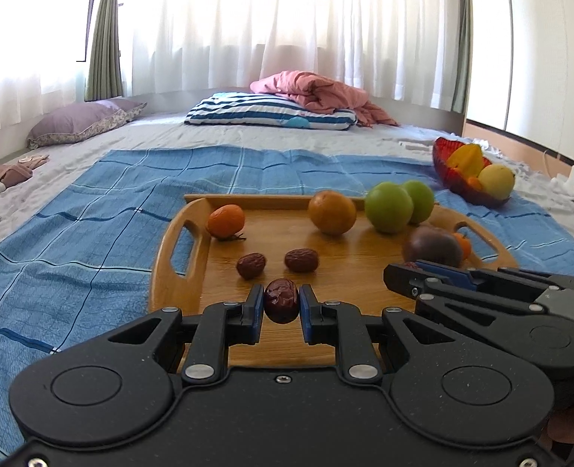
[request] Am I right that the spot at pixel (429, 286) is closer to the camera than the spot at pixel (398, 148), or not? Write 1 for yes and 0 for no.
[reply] 1
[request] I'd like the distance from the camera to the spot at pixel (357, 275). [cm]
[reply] 25.7cm
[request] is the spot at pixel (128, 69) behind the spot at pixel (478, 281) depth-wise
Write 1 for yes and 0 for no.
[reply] 1
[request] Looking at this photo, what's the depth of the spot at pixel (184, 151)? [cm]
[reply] 54.2cm
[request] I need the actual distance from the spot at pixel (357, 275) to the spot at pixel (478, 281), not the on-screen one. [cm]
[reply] 12.4cm
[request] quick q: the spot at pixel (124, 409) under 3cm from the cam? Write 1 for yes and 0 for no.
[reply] 0
